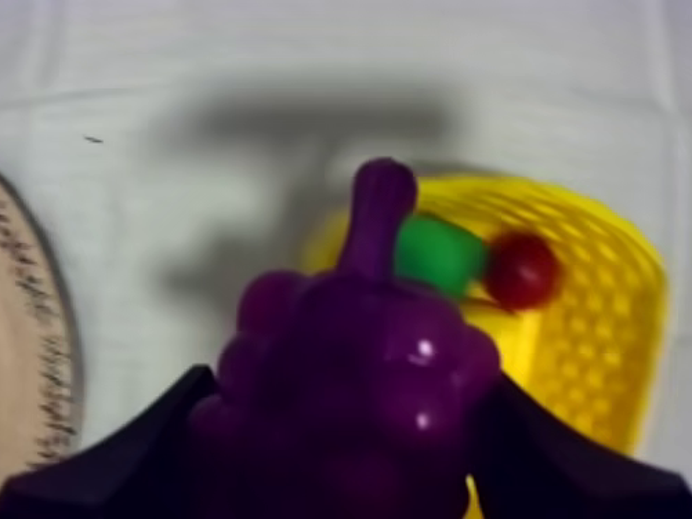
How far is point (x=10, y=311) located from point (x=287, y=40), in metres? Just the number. 0.258
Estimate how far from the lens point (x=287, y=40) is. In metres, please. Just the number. 0.320
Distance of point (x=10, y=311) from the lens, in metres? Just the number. 0.312
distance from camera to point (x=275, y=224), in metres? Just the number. 0.325
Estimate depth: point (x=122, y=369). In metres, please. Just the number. 0.324
